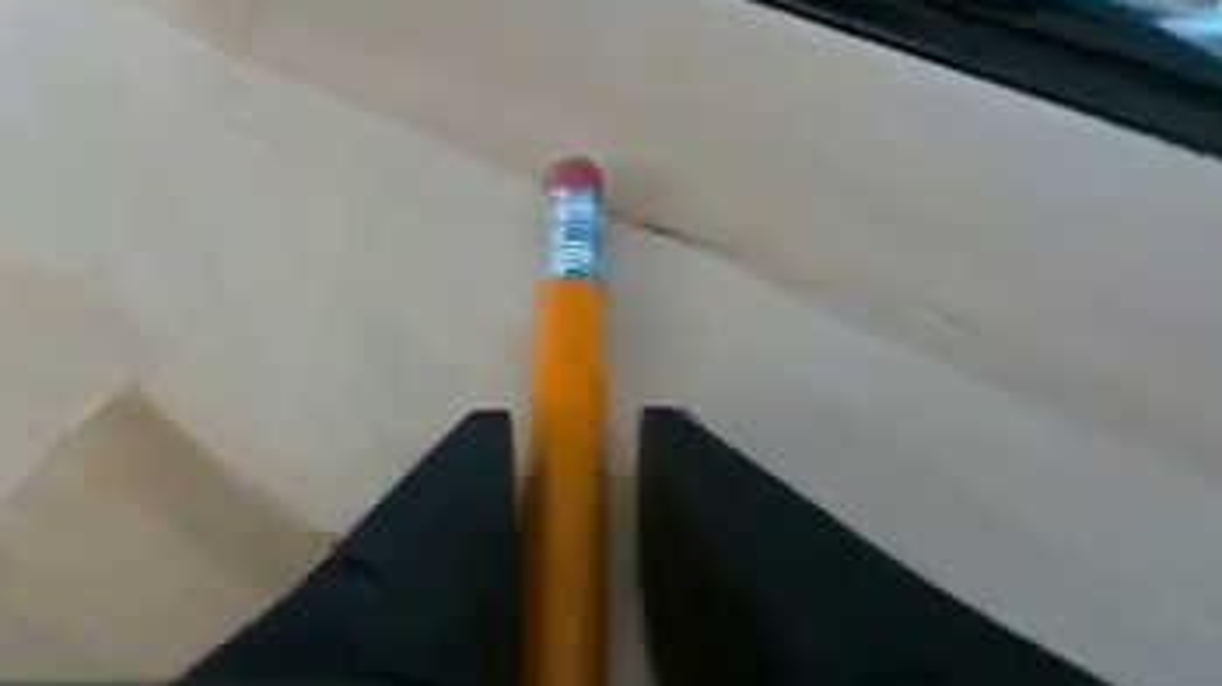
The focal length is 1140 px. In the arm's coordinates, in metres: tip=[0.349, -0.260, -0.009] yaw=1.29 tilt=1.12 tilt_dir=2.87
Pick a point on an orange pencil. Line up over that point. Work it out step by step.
Orange pencil: at (568, 302)
Where the gripper would land: (589, 473)
Error right in the image ≈ -0.002 m
Error up in the image ≈ 0.007 m
Image right, in the arm's axes = (cos(yaw), sin(yaw)) = (cos(1.29), sin(1.29)) = (0.277, 0.961)
Image up, in the arm's axes = (-sin(yaw), cos(yaw)) = (-0.961, 0.277)
Move = error right × image right + error up × image up = -0.002 × (0.277, 0.961) + 0.007 × (-0.961, 0.277) = (-0.007, 0.000) m
Goal = tip + move = (0.349, -0.260) + (-0.007, 0.000) = (0.342, -0.260) m
Distance to move = √((-0.007)² + 0.000²) = 0.007 m
Lined up to begin with (within 0.02 m)? 0.007 < 0.02, so yes
